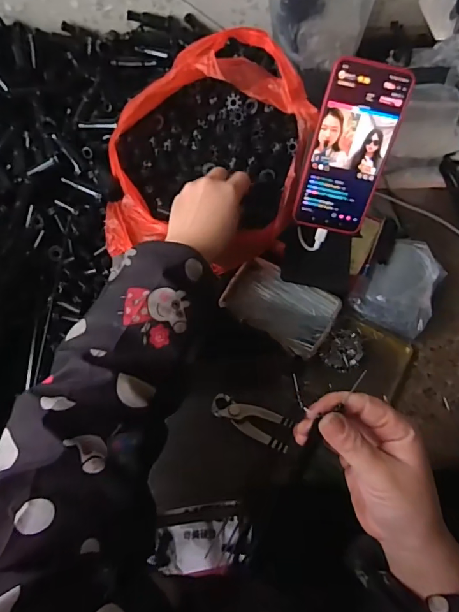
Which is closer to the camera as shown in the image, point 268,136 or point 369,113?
point 369,113

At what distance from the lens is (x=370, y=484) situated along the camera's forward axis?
0.28 metres

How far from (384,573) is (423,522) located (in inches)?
2.62

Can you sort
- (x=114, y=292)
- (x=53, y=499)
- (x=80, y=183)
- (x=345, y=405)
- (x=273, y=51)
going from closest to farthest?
1. (x=53, y=499)
2. (x=345, y=405)
3. (x=114, y=292)
4. (x=273, y=51)
5. (x=80, y=183)

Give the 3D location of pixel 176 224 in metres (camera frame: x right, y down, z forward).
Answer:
(-0.053, -0.081, 0.436)

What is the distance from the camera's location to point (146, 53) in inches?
25.29

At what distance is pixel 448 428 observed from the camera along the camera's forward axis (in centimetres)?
49.4

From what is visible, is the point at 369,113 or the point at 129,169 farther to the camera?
the point at 129,169

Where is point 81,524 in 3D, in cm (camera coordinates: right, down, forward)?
(-8.8, 13.0, 25.9)

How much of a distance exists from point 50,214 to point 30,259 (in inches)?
2.64

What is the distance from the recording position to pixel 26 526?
249 mm

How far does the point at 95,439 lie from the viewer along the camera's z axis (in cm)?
29.6

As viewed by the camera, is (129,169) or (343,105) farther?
(129,169)

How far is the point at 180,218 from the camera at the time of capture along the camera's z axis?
0.43 meters

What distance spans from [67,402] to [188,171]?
1.060 feet

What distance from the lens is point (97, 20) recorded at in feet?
2.14

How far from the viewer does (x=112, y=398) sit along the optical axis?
31.6cm

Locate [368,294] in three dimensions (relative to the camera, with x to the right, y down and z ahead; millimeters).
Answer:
(165, -14, 518)

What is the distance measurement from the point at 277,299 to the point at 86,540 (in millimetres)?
340

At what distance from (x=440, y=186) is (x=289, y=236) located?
0.954ft

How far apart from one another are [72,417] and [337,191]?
340 millimetres

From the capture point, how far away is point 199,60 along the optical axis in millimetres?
474

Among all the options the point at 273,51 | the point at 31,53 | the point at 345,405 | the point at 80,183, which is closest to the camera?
the point at 345,405
